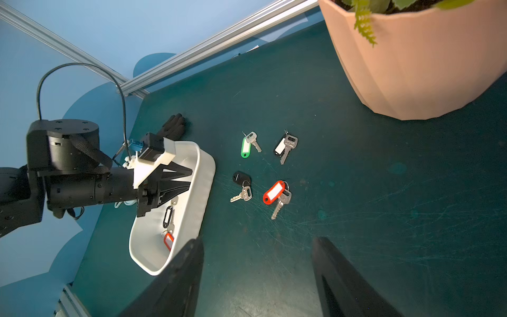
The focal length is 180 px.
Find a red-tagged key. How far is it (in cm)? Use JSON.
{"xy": [277, 189], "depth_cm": 31.7}
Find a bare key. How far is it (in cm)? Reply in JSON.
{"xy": [291, 140], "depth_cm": 34.0}
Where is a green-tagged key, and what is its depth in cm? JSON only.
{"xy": [245, 148], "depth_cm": 39.3}
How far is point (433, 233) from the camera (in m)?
0.203
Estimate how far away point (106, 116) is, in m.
0.730
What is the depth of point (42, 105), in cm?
59.7
